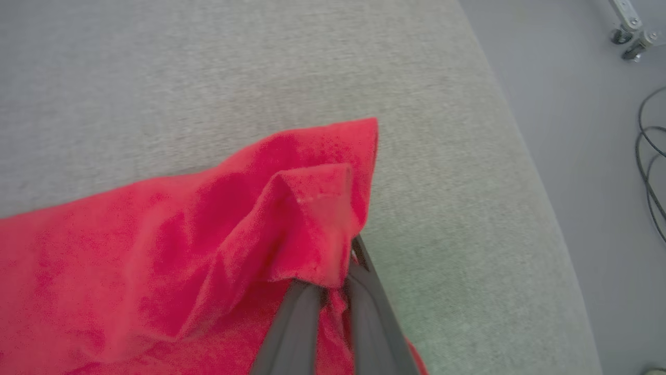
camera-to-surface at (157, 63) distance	16.7 centimetres
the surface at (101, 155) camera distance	14.6 centimetres
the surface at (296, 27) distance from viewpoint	18.5 centimetres
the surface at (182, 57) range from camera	16.9 centimetres
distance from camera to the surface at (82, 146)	14.7 centimetres
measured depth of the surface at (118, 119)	15.3 centimetres
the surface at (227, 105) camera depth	16.1 centimetres
